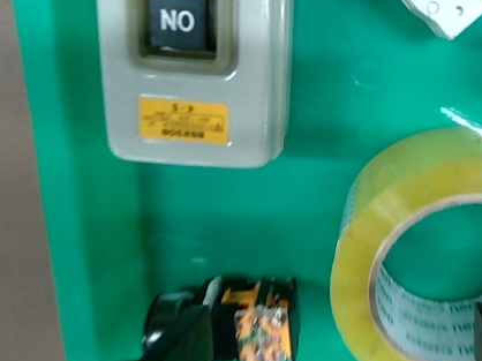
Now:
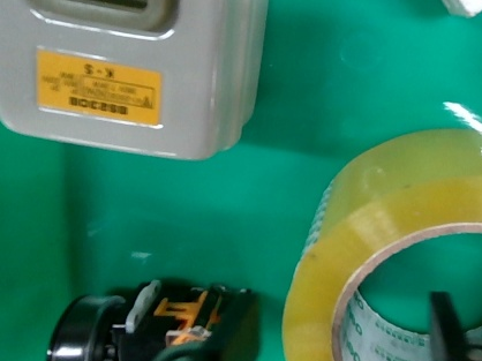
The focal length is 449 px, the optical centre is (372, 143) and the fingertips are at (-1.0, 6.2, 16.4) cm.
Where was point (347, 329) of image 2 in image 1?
[380, 296]
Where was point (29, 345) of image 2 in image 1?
[124, 336]
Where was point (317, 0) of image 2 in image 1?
[330, 37]
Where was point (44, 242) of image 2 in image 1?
[128, 252]
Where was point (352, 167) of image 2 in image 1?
[370, 166]
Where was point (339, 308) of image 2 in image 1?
[373, 272]
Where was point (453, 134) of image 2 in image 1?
[449, 130]
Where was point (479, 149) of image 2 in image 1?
[470, 139]
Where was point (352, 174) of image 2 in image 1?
[371, 171]
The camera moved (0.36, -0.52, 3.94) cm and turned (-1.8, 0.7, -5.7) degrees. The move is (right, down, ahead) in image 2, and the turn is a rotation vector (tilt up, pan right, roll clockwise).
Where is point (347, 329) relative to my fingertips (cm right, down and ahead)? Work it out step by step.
In image 1: (380, 296)
Lens distortion: small
With the camera's turn undone = (380, 296) rotated by (1.8, -0.7, 5.7) degrees = (360, 280)
Parallax in y = 280 - 329 = -49 px
Pixels from centre = 280 - 143 = 137 px
Depth = (focal length * move down - pixels from centre * move ahead) / parallax = (449 * (-0.52) - 137 * 3.94) / (-49) = (-233.48 - 539.78) / (-49) = -773.26 / (-49) = 15.8 cm
Right of the camera = (x - centre x) * depth / focal length = (347 - 372) * 15.8 / 449 = -0.9 cm
Down from the camera = (y - centre y) * depth / focal length = (329 - 143) * 15.8 / 449 = 6.5 cm
Offset = (right, down, depth) - fingertips = (-0.9, 6.5, 15.8) - (-1.0, 6.2, 16.4) = (0.1, 0.3, -0.6) cm
Would closing now pinch that exact spot? yes
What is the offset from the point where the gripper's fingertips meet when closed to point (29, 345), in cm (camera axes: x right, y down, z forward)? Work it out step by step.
In image 1: (124, 336)
Lens distortion: small
With the camera's turn undone = (124, 336) rotated by (1.8, -0.7, 5.7) degrees = (103, 295)
Parallax in x = 103 - 29 = 74 px
Pixels from centre = 103 - 372 = -269 px
Depth = (focal length * move right - pixels from centre * move ahead) / parallax = (449 * 0.36 - (-269) * 3.94) / 74 = (161.64 - (-1059.86)) / 74 = 1221.5 / 74 = 16.5 cm
Right of the camera: about -12.8 cm
Down from the camera: about 7.5 cm
Offset = (right, down, depth) - fingertips = (-12.8, 7.5, 16.5) - (-1.0, 6.2, 16.4) = (-11.8, 1.3, 0.1) cm
Would closing now pinch that exact spot? no
